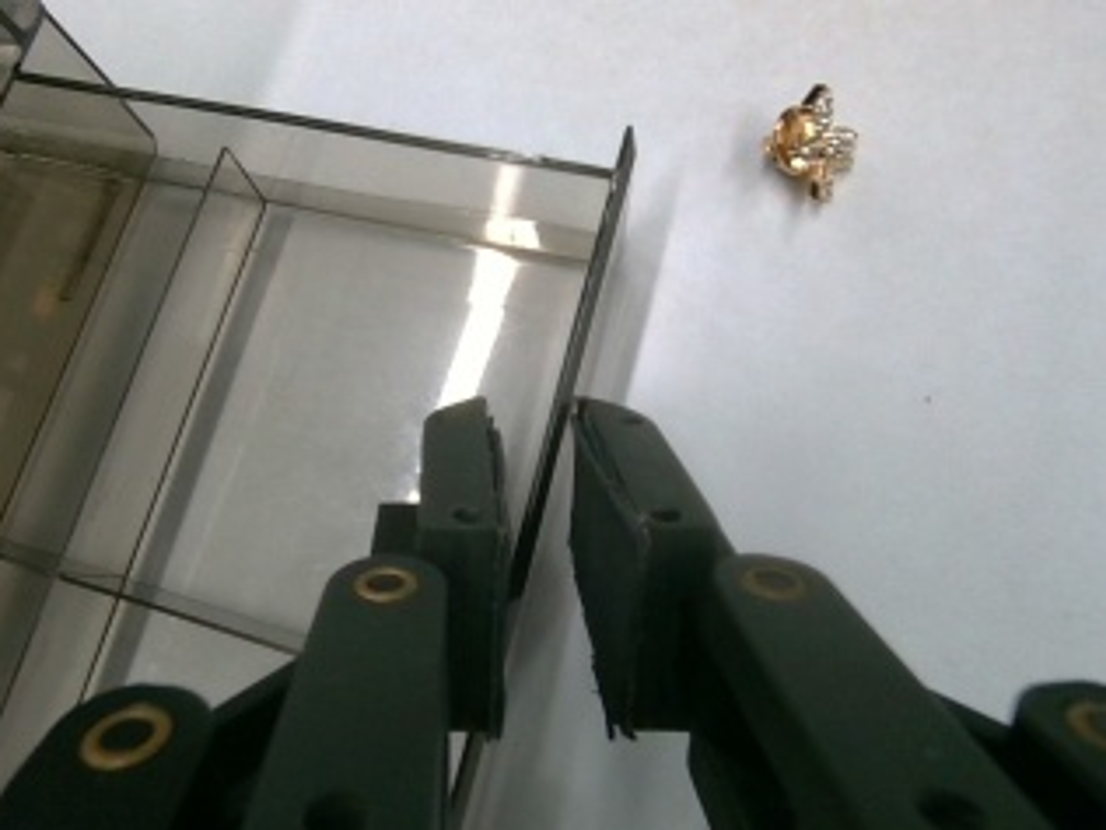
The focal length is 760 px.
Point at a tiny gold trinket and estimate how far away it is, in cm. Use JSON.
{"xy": [813, 145], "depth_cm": 12.1}
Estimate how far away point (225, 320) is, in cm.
12.8
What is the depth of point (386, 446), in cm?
11.3
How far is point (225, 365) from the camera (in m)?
0.12
